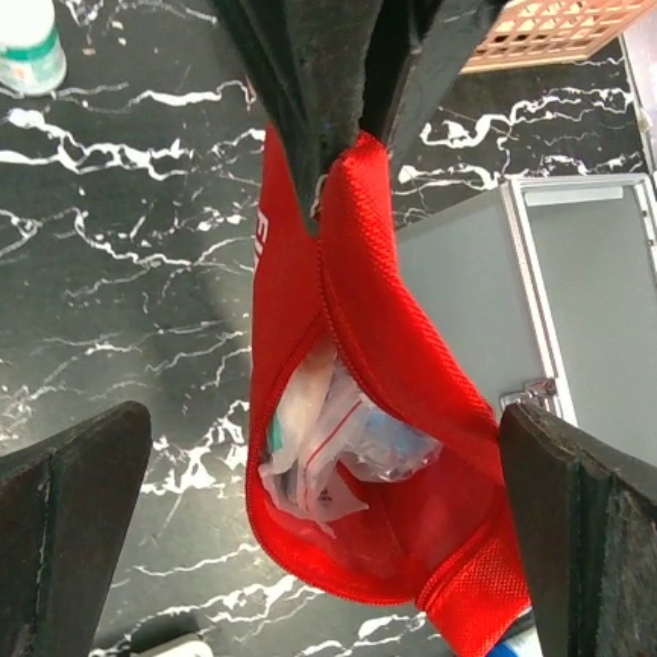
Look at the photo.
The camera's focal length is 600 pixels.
The gripper's remaining advance to be level with the translucent white bottle is 10.2 in.
In the left-right direction, the translucent white bottle is displaced from the claw by 6.8 in to the left.
From the hand's current position, the red pouch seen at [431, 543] is to the right.
